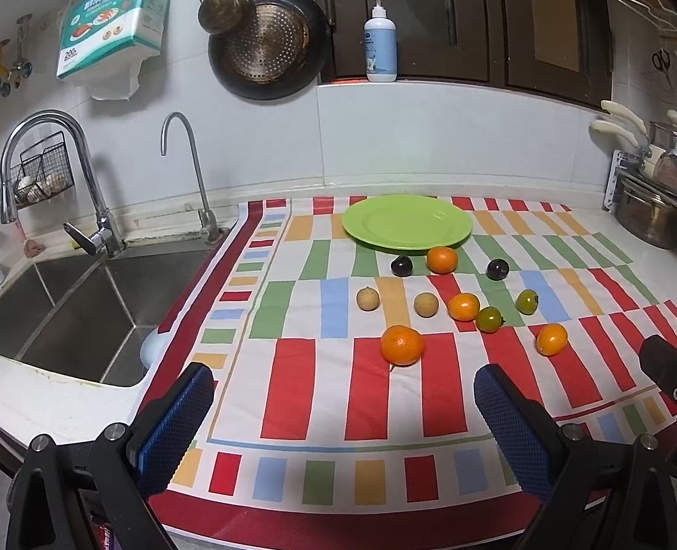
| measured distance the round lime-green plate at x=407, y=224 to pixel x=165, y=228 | 530 millimetres |
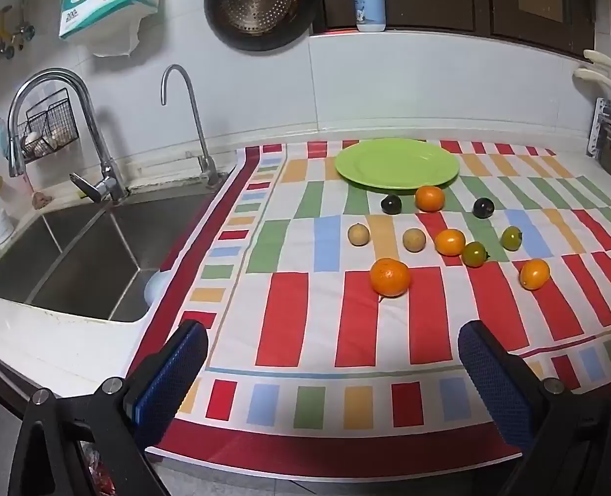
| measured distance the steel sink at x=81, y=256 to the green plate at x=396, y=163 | 688 millimetres |
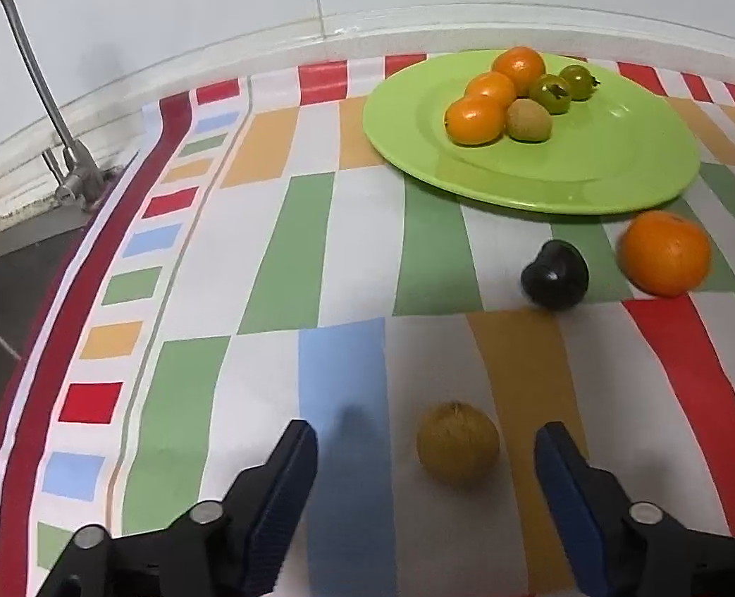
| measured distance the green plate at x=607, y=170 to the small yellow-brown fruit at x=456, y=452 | 189 millimetres |
